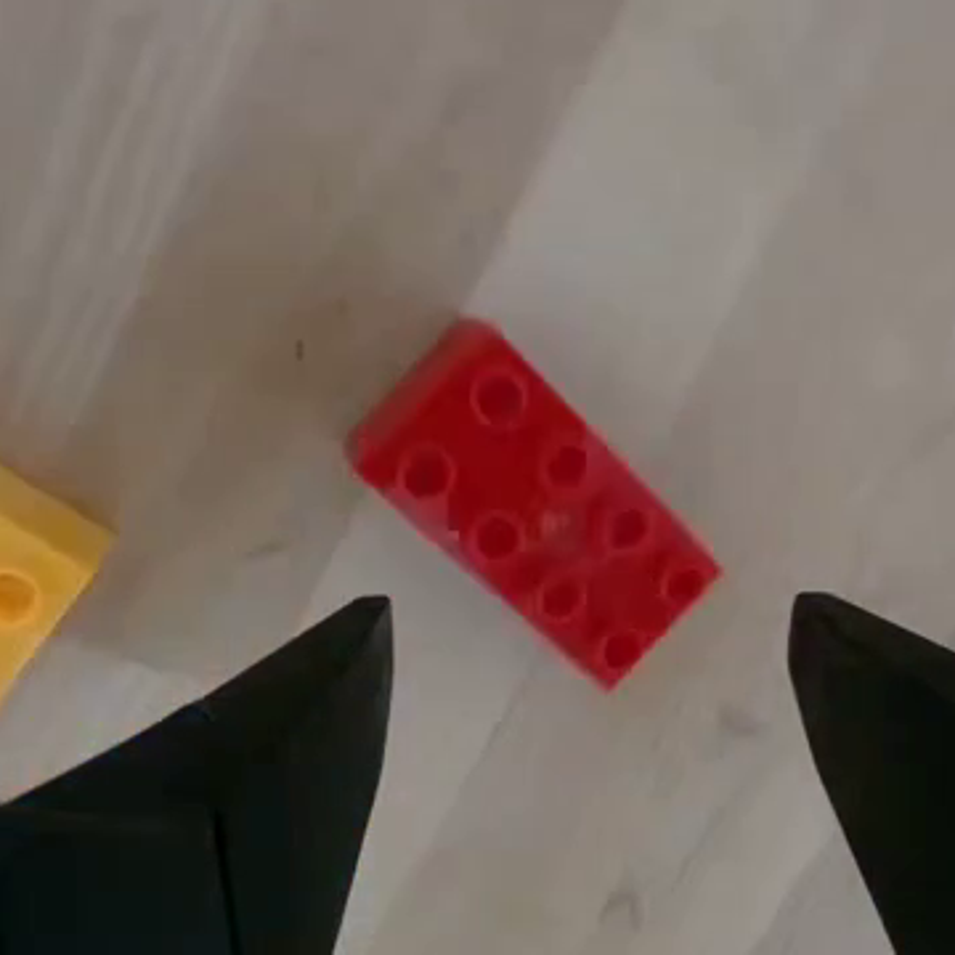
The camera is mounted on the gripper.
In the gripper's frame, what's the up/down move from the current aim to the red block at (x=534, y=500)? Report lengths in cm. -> 0.3 up
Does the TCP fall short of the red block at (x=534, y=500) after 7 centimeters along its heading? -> no
